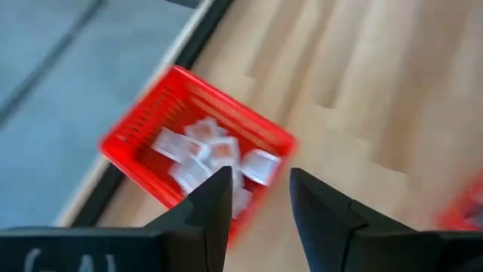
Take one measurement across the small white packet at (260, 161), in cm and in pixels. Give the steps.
Actual size: about 3.2 cm
Opposite edges: (252, 179), (265, 151)
Size in pixels = sqrt((265 - 252)^2 + (179 - 151)^2) = 31 px
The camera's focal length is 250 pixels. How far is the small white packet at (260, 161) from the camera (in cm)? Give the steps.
Distance = focal length * actual size / size in pixels = 250 * 3.2 / 31 = 25.8 cm
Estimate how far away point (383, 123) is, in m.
0.278
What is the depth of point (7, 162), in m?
1.078
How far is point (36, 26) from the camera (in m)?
1.410
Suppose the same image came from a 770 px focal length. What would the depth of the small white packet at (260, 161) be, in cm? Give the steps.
Distance = focal length * actual size / size in pixels = 770 * 3.2 / 31 = 79.5 cm
